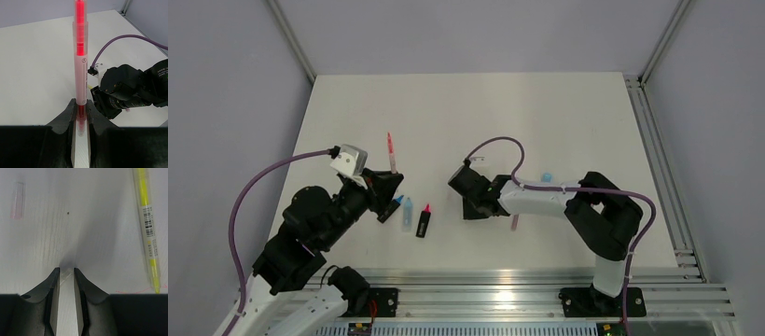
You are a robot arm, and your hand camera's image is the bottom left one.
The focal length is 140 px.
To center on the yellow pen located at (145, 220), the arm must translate right.
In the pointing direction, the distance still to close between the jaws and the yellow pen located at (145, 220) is 1.5 centimeters.
